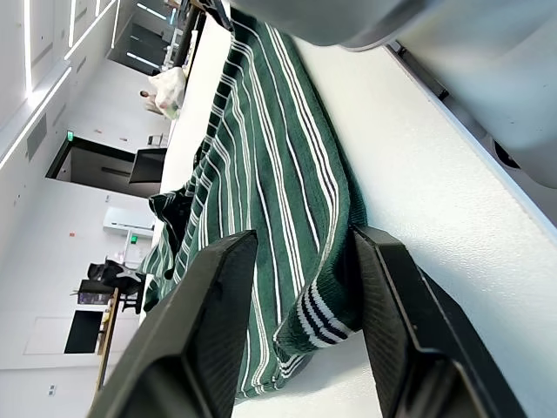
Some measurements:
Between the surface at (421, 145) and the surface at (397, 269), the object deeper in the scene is the surface at (421, 145).
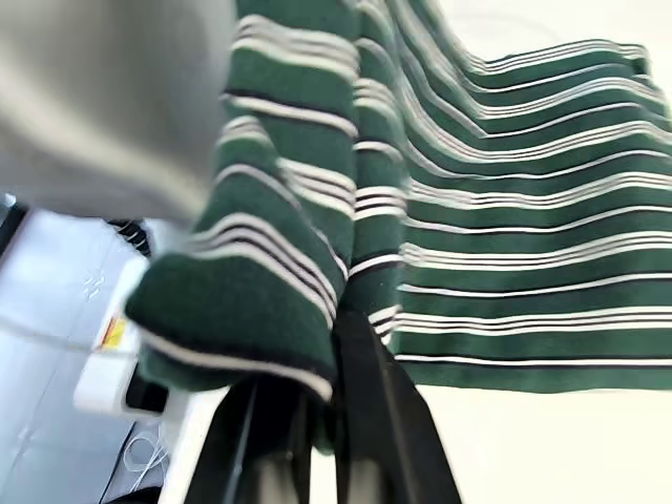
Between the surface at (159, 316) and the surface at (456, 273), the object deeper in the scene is the surface at (456, 273).
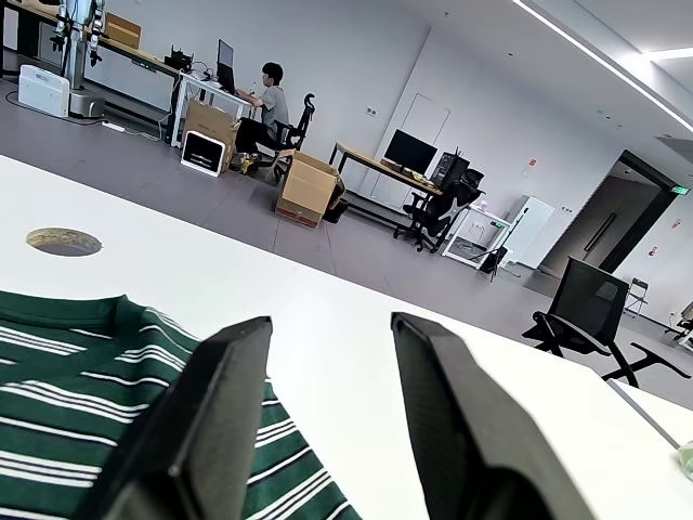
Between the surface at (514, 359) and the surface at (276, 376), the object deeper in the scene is the surface at (514, 359).
